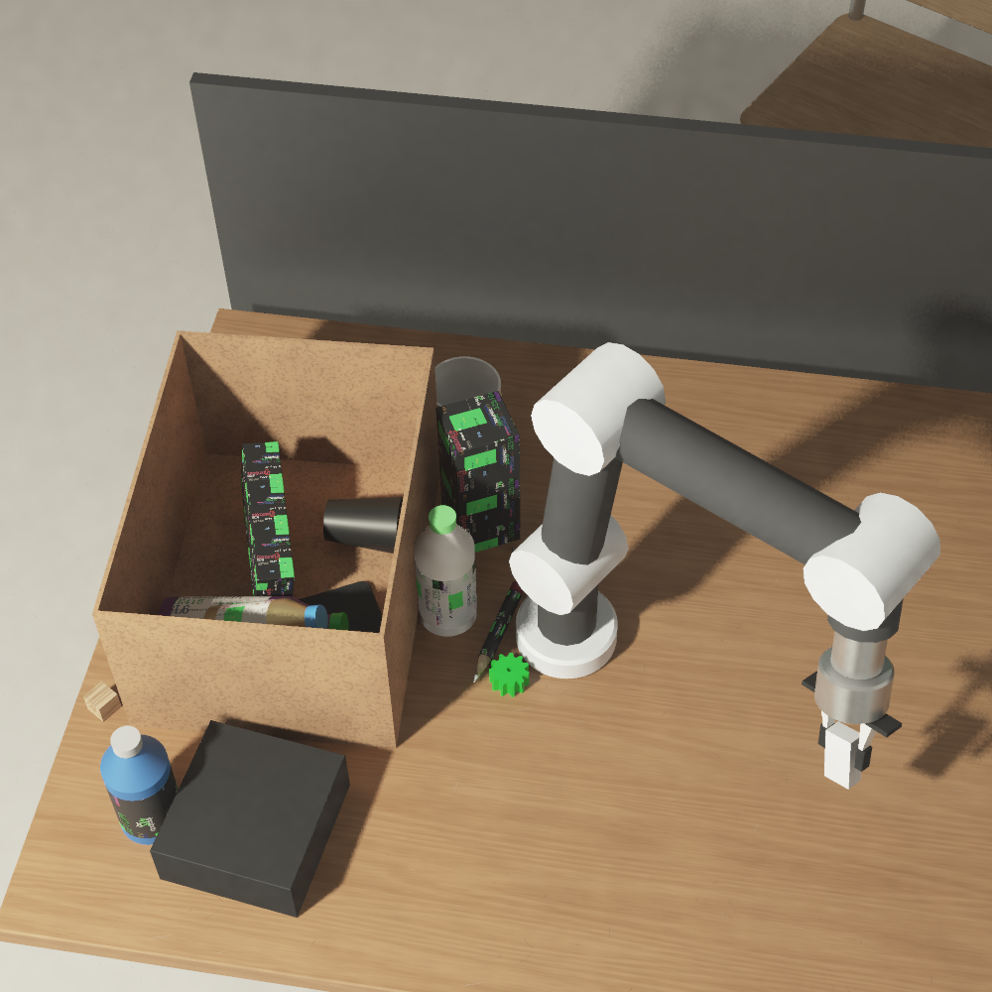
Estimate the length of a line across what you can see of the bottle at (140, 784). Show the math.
True size: about 6.7 cm
Endpoints: (109, 795), (173, 773)
Size in pixels = sqrt((173 - 109)^2 + (795 - 773)^2) = 68 px
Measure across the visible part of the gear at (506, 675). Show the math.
True size: about 4.3 cm
Endpoints: (489, 675), (528, 675)
Size in pixels = 528 - 489 = 39 px
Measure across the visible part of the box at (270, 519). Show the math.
True size: about 4.8 cm
Endpoints: (245, 522), (287, 517)
Size in pixels = sqrt((287 - 245)^2 + (522 - 517)^2) = 42 px
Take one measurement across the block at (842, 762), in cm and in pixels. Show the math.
True size: about 6.4 cm
Endpoints: (842, 724), (842, 785)
Size in pixels = 785 - 724 = 61 px
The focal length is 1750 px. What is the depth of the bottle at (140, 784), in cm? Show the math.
Distance = focal length * true size / size in pixels = 1750 * 6.7 / 68 = 172.4 cm
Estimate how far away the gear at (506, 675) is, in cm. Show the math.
Distance = focal length * true size / size in pixels = 1750 * 4.3 / 39 = 192.9 cm
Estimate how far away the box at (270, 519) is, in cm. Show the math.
Distance = focal length * true size / size in pixels = 1750 * 4.8 / 42 = 200.0 cm
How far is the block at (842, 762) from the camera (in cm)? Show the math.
Distance = focal length * true size / size in pixels = 1750 * 6.4 / 61 = 183.6 cm
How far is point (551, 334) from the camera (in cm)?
239.8
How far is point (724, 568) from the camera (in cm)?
208.0
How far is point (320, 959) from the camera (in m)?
1.782
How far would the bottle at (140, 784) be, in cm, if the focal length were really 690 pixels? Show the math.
Distance = focal length * true size / size in pixels = 690 * 6.7 / 68 = 68.0 cm
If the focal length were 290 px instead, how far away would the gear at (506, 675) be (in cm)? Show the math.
Distance = focal length * true size / size in pixels = 290 * 4.3 / 39 = 32.0 cm
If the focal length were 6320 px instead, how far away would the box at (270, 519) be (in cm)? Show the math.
Distance = focal length * true size / size in pixels = 6320 * 4.8 / 42 = 722.3 cm
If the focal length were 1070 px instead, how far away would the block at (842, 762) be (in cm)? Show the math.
Distance = focal length * true size / size in pixels = 1070 * 6.4 / 61 = 112.3 cm
